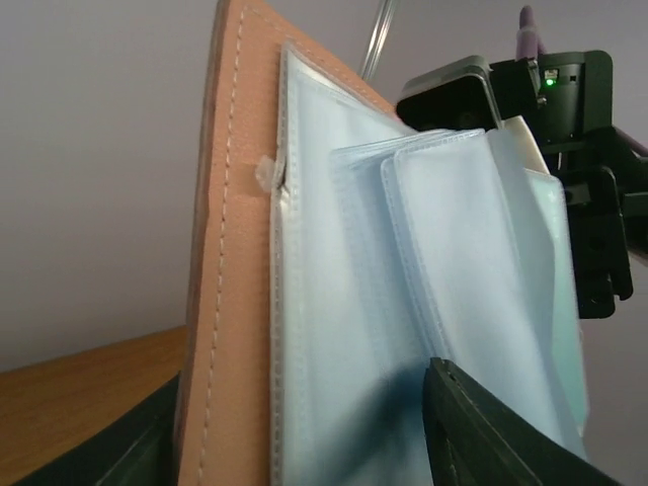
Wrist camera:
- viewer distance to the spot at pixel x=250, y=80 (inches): 3.5
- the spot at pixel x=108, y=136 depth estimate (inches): 22.3
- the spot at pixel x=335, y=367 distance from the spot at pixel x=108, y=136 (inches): 23.5
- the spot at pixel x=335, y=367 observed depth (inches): 3.5
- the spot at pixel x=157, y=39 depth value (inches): 21.9
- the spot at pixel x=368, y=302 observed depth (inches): 3.9
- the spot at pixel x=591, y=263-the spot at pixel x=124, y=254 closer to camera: spot at pixel x=591, y=263
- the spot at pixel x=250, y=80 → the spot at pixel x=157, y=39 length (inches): 22.4
